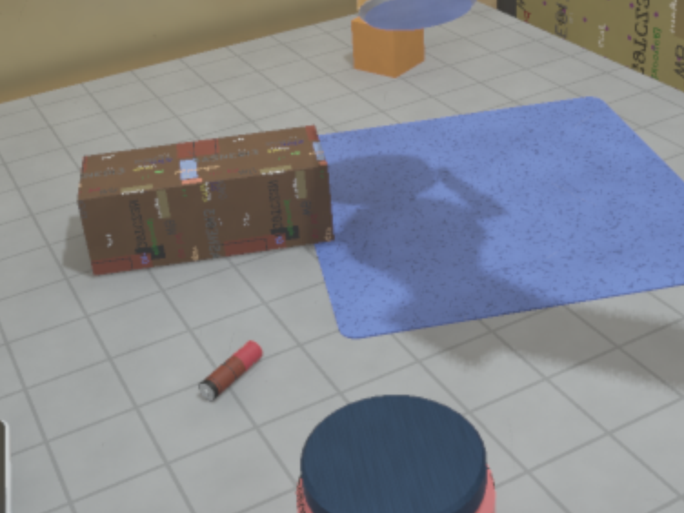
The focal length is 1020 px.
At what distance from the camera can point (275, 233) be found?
799 mm

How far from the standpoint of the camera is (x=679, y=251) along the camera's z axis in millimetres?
765

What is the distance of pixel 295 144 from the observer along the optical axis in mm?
807

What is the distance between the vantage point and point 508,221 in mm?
818

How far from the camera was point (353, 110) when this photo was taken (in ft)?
3.35

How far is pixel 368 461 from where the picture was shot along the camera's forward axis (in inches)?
17.22

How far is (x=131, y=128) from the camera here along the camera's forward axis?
40.28 inches

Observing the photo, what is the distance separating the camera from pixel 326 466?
437mm
